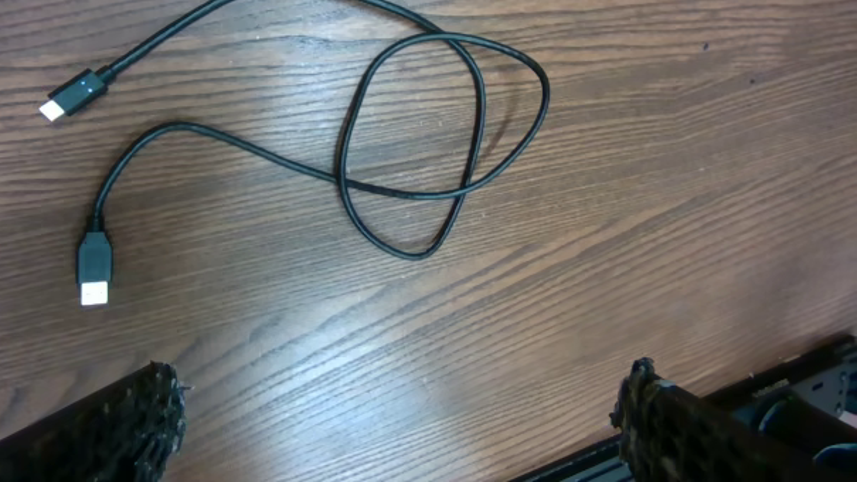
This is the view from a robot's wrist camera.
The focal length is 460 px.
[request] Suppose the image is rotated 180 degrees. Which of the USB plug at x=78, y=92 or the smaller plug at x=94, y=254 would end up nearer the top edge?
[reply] the smaller plug
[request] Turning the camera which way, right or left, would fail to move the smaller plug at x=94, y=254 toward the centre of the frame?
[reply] right
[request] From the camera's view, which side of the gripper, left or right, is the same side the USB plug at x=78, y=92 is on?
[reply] left
